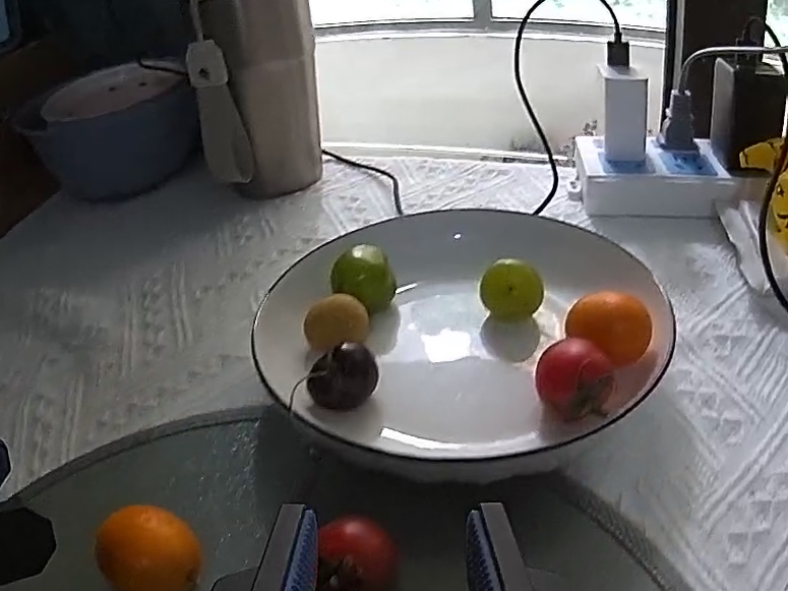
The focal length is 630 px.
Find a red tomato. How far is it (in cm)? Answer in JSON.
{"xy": [574, 379], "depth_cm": 21.7}
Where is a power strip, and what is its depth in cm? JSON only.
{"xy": [654, 171], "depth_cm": 34.8}
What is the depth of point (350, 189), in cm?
42.7
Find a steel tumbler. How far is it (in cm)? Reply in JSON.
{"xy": [262, 79], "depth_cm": 37.0}
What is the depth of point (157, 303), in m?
0.345
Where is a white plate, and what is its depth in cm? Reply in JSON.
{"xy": [623, 405], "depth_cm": 21.4}
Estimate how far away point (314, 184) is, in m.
0.438
